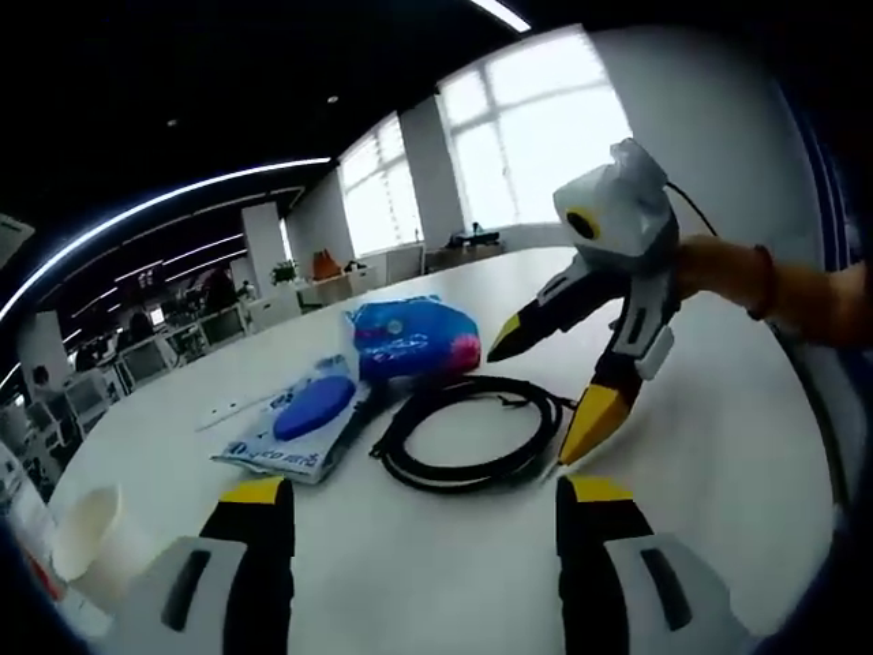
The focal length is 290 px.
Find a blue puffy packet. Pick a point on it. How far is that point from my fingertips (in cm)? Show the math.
Where the fingertips would meet: at (426, 459), depth ~ 12.4 cm
Blue puffy packet: at (416, 335), depth ~ 29.6 cm
Forward = object depth - fingertip depth = 29.6 - 12.4 = 17.2 cm
Right of the fingertips ~ -1.3 cm
Down from the fingertips ~ -6.3 cm
Total distance = sqrt(forward**2 + right**2 + down**2) = sqrt(17.2**2 + (-1.3)**2 + (-6.3)**2) = 18.4 cm
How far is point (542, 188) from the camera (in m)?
1.94
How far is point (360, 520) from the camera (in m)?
0.15
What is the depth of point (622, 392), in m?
0.13
